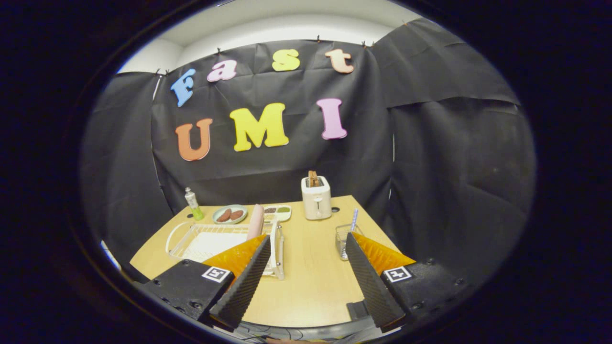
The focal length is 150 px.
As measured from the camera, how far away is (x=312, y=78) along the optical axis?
81.7 cm

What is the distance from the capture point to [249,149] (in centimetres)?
89.0

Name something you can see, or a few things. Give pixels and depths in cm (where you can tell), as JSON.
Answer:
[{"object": "rack", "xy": [191, 239], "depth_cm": 46.1}, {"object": "basket", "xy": [342, 239]}, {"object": "counter", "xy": [311, 282], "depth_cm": 32.3}]

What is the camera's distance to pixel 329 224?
2.060 feet

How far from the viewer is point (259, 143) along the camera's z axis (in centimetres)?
88.9

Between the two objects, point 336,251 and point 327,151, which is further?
point 327,151

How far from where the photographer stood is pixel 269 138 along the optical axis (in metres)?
0.894

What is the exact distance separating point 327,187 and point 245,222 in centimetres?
43.7

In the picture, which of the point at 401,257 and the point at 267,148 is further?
the point at 267,148

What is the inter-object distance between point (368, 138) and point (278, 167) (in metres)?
0.643

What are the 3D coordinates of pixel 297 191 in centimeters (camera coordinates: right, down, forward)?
(-8.5, 11.1, 99.2)

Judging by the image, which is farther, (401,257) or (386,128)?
(386,128)

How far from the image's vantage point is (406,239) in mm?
836

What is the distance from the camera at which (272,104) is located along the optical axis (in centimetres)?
83.6

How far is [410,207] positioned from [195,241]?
1.193m

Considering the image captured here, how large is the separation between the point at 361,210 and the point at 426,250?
56.2 cm

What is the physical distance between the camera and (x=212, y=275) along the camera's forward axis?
0.054 meters

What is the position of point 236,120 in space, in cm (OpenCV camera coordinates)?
(-46.0, -39.8, 82.2)
